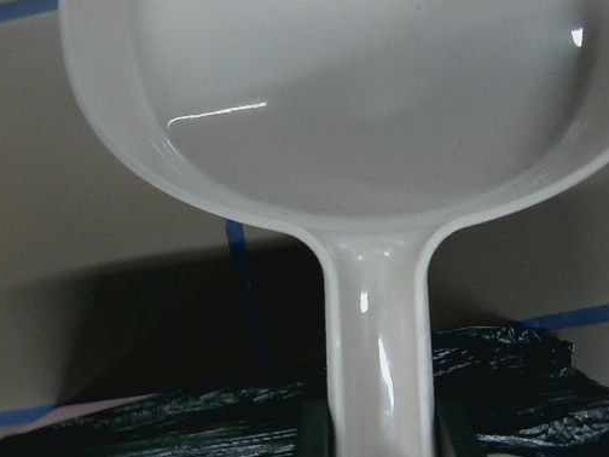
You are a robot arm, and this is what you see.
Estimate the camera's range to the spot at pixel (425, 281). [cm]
17.4
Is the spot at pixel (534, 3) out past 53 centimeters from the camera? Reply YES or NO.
NO
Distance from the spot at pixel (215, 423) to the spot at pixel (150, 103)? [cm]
13.9
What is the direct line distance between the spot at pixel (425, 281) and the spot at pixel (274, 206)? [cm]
7.7
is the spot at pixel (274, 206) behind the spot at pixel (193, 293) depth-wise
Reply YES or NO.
NO
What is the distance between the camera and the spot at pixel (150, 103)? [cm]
24.5
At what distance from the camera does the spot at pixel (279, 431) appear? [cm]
24.3
